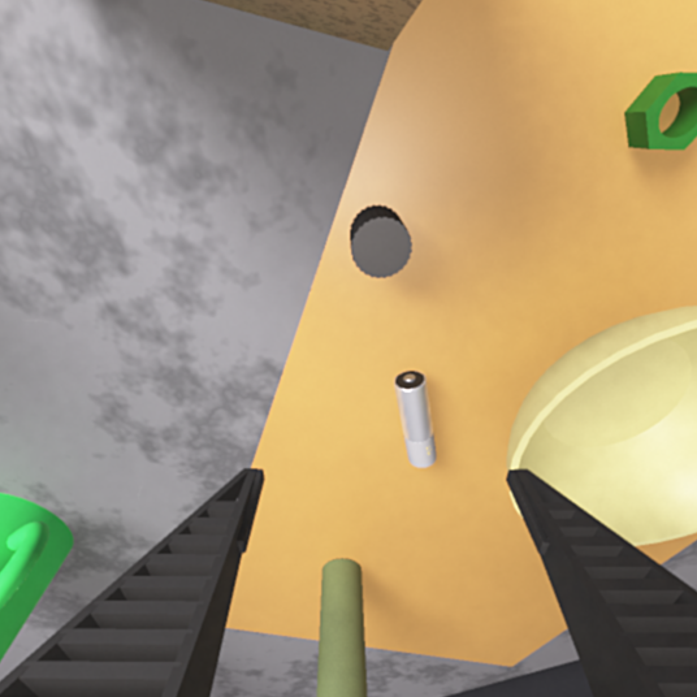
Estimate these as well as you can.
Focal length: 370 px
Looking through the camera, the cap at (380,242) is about 11.8 cm away.
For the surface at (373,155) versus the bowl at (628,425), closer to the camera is the surface at (373,155).
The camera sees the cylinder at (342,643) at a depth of 20.7 cm.
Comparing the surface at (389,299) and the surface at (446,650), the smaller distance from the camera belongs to the surface at (389,299).
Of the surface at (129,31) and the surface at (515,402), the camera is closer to the surface at (129,31).
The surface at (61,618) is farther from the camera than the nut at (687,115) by 17.1 cm.
